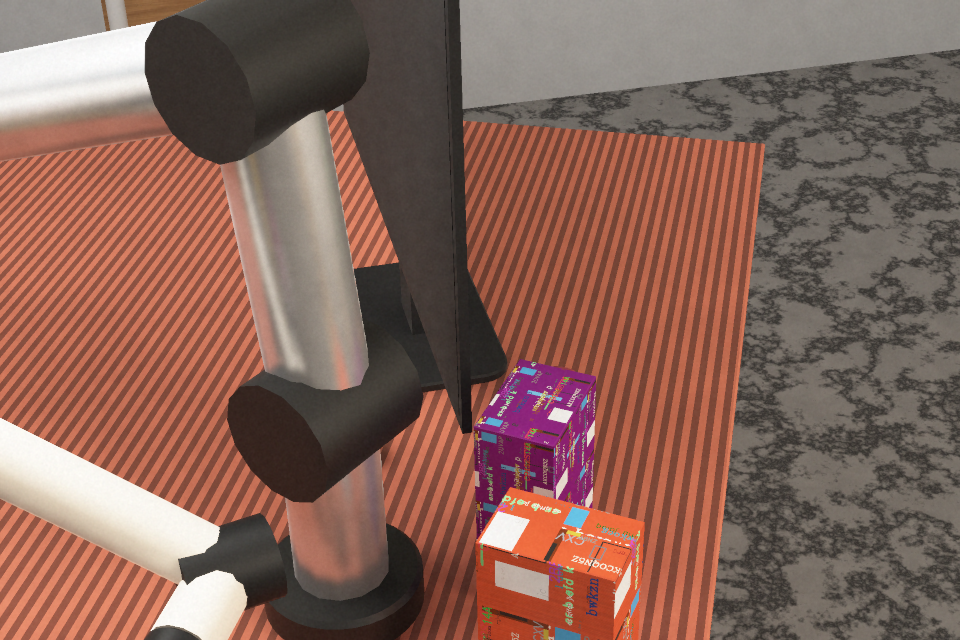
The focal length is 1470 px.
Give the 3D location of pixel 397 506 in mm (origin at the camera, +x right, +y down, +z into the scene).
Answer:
(-69, 156, 1235)

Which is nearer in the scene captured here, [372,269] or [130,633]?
[130,633]

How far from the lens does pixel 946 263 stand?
3.045 meters

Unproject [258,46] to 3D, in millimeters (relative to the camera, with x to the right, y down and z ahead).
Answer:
(-129, -159, 857)

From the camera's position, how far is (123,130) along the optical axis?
946 mm

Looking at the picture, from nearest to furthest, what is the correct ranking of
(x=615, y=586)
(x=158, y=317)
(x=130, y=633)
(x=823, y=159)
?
(x=615, y=586)
(x=130, y=633)
(x=158, y=317)
(x=823, y=159)

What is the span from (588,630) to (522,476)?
5.37 inches

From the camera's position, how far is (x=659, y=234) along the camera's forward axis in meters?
1.595

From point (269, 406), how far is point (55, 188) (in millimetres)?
827

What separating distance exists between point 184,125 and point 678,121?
281.4cm

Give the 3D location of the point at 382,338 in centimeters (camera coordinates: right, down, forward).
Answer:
(-6.9, 1.3, 103.7)

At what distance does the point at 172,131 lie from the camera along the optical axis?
0.914 meters

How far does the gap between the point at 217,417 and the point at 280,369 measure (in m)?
0.371

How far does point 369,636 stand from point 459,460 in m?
0.234

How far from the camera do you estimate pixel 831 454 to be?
2.541 meters

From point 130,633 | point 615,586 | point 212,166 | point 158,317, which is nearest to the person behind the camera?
point 615,586

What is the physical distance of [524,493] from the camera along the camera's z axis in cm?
99.8

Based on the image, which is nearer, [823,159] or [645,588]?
[645,588]

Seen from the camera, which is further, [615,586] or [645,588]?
[645,588]

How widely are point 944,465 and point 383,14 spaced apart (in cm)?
162.3

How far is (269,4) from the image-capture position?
34.57 inches

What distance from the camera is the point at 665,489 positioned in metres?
1.246

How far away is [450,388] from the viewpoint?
1.181 metres
